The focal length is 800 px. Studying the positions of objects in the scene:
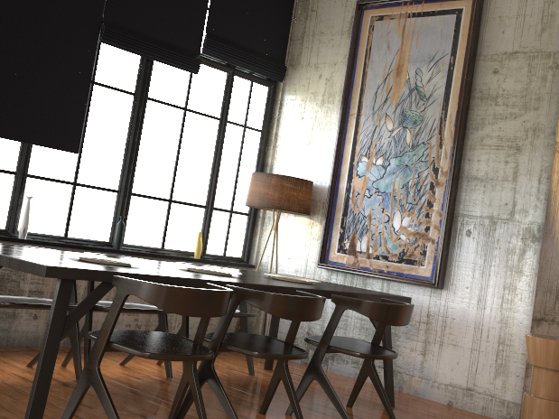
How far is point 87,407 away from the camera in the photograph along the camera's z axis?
18.7 feet

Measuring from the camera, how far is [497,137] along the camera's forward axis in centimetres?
775

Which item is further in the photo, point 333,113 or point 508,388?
point 333,113

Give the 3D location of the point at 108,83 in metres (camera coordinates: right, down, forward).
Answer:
(-1.74, -1.29, 8.33)

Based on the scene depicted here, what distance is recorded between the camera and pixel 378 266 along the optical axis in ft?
27.8

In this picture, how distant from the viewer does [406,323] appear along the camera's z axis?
6389 mm

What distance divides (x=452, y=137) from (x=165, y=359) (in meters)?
4.33

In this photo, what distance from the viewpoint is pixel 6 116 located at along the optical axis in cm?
752

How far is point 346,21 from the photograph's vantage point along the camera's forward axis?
9.37 meters

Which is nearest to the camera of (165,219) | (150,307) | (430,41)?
(150,307)

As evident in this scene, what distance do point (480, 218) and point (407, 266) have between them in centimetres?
95

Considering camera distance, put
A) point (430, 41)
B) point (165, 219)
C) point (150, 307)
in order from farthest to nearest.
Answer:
1. point (165, 219)
2. point (430, 41)
3. point (150, 307)

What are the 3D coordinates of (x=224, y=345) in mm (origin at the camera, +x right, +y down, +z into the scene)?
(-373, 930, 5558)

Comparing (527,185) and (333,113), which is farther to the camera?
(333,113)

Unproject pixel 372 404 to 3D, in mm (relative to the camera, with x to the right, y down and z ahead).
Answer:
(847, 1769, 7275)

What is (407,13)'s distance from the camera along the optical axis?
8.67 metres

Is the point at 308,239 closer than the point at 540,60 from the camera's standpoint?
No

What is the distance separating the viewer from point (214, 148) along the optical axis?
9.38m

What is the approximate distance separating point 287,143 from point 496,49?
2.92 metres

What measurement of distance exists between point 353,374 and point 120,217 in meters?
2.97

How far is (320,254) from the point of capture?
8.98 m

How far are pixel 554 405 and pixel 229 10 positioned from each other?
597 cm

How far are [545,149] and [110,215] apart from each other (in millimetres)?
4432
